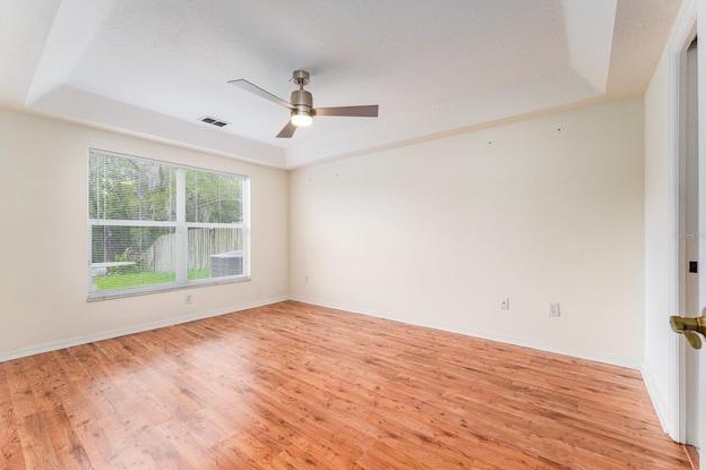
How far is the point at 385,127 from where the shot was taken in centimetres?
392

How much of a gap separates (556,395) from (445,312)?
1.53 meters

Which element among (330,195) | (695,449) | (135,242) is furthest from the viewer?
(330,195)

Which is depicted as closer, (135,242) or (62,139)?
(62,139)

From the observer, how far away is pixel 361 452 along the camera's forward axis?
1.66 meters

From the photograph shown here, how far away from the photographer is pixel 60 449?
5.56ft

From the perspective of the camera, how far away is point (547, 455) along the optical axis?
164 cm

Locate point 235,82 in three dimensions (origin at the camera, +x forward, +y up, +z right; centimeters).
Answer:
(214, 107, -82)

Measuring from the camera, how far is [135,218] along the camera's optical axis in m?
3.76

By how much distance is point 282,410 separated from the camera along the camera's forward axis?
2052mm

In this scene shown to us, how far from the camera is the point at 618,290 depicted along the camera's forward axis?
2734 mm

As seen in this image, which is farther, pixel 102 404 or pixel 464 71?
pixel 464 71

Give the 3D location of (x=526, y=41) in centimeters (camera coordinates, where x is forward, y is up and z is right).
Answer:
(230, 145, 130)

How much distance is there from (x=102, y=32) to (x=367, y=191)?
3.14 metres

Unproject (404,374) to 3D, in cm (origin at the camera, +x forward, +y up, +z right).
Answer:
(258, -117, 43)

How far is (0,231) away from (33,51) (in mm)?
1792

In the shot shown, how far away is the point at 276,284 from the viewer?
5.34 metres

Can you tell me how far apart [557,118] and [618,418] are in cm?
256

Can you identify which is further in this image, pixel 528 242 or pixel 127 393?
pixel 528 242

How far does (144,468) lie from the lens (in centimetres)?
155

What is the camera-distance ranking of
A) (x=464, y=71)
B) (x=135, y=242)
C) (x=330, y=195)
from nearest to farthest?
(x=464, y=71) < (x=135, y=242) < (x=330, y=195)

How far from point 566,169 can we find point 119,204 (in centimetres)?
492

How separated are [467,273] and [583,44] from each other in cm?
228
